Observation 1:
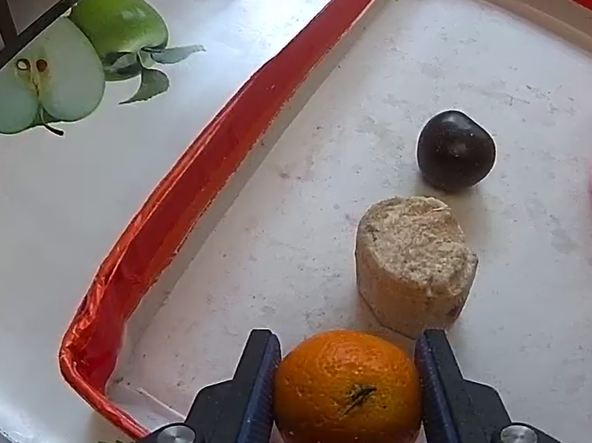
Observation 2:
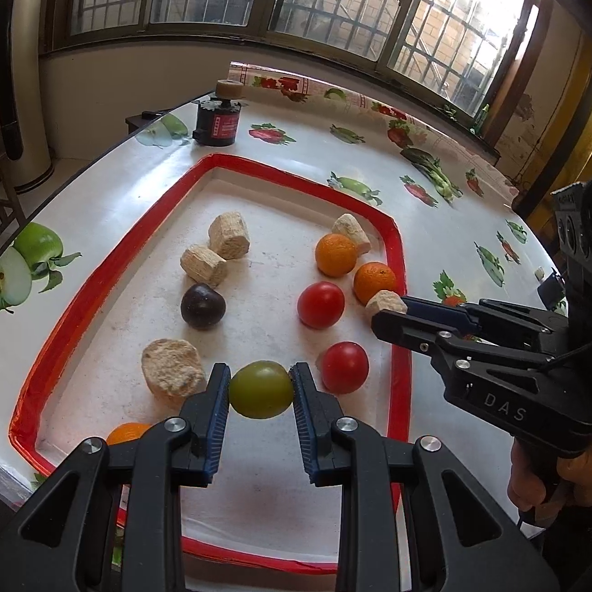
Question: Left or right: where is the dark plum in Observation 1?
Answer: Right.

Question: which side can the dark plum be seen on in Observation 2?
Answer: Left.

